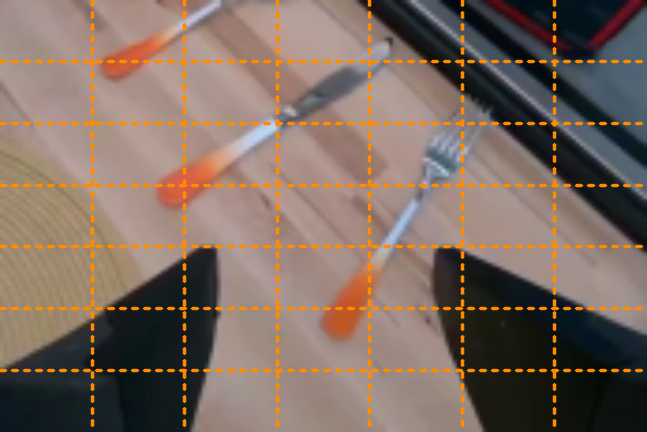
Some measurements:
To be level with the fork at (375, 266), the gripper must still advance 20 centimetres.
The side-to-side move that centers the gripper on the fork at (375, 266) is 5 centimetres right.
